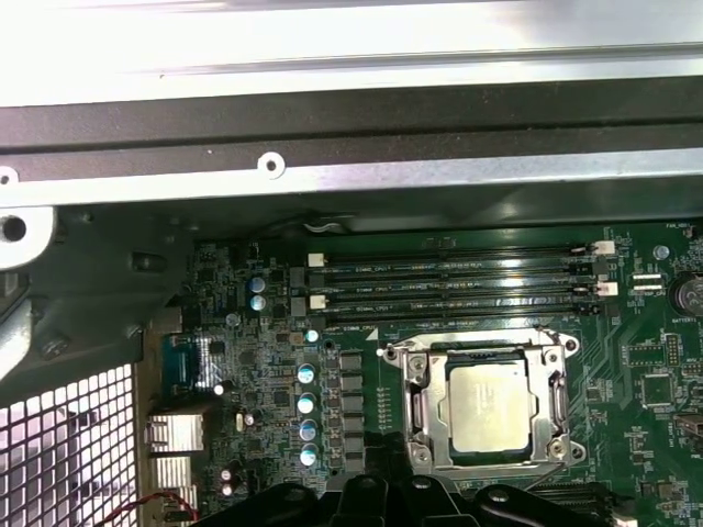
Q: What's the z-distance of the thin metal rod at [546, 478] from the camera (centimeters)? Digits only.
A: 22.3
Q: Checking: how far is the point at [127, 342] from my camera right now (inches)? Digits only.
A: 7.3
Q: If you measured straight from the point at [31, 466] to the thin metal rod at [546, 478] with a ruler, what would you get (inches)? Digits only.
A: 8.8
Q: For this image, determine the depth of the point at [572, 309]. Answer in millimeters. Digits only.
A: 225
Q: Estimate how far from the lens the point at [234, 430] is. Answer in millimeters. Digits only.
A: 224
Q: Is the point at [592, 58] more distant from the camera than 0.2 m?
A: Yes
